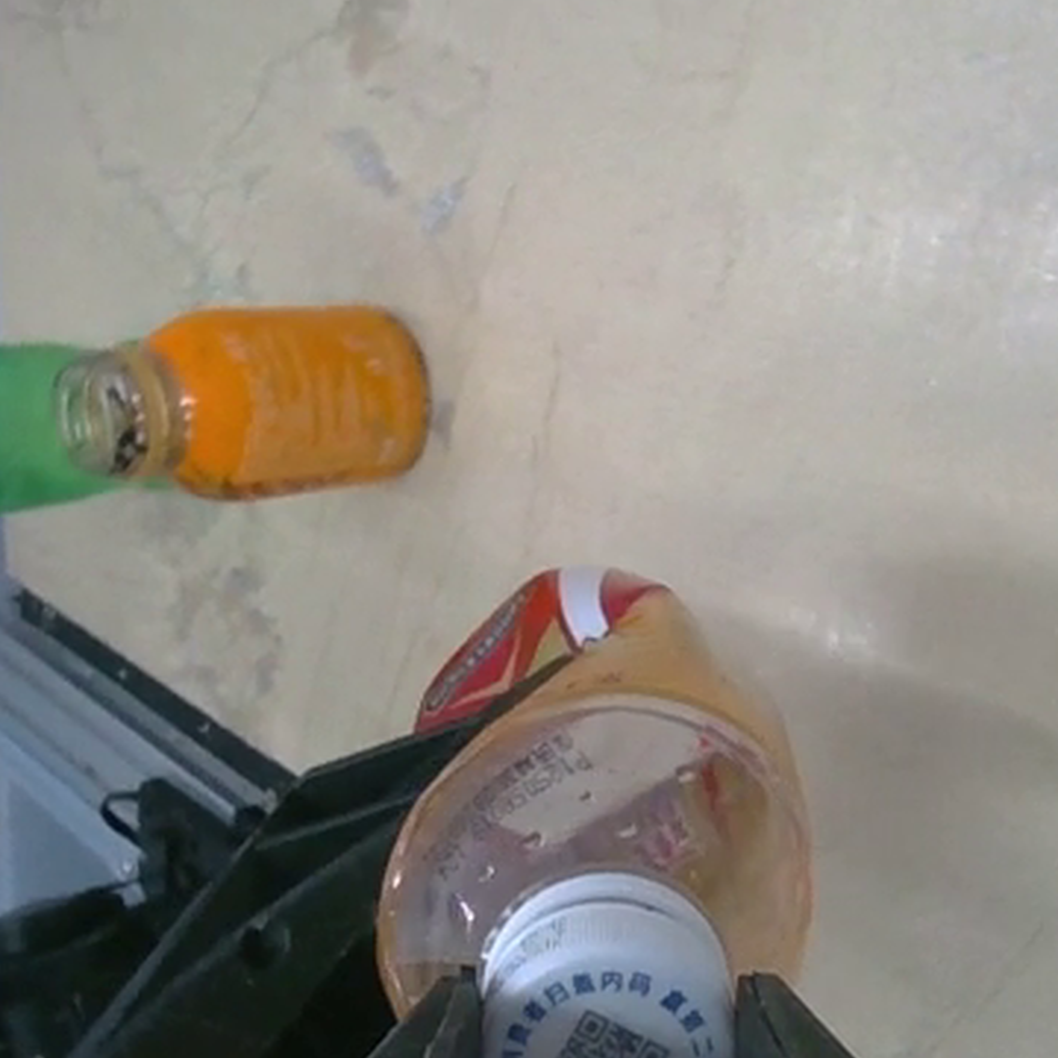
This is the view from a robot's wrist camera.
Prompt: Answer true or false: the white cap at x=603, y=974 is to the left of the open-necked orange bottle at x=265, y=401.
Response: False

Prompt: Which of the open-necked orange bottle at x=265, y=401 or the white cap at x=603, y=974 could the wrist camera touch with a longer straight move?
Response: The open-necked orange bottle

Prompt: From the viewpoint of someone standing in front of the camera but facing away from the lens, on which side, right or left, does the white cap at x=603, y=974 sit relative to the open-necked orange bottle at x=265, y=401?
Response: Right

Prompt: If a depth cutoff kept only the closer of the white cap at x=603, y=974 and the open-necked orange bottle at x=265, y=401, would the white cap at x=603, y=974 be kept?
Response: Yes

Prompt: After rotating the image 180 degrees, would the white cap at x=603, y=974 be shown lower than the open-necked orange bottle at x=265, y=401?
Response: No

